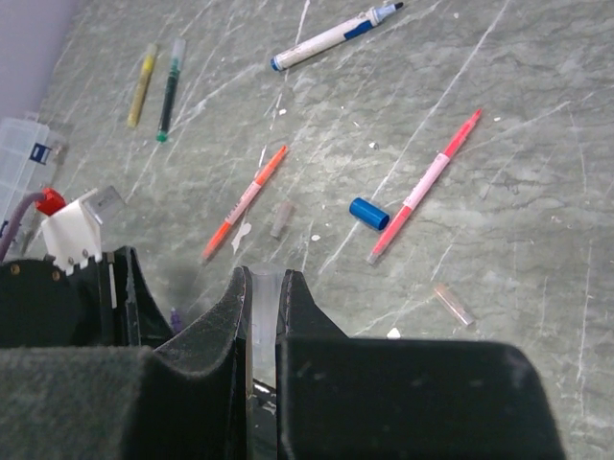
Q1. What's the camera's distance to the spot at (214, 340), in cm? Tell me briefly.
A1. The spot at (214, 340) sits 8.3 centimeters from the camera.

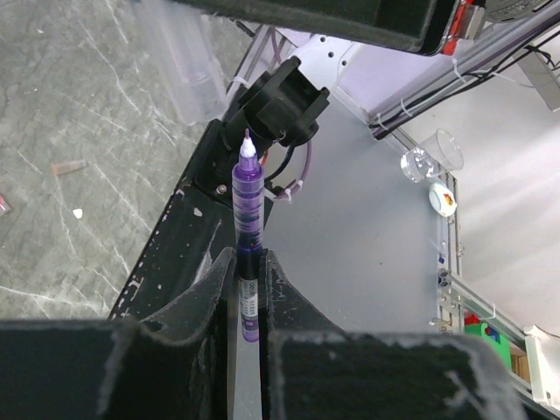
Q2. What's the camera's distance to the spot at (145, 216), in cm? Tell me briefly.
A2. The spot at (145, 216) sits 40.6 centimeters from the camera.

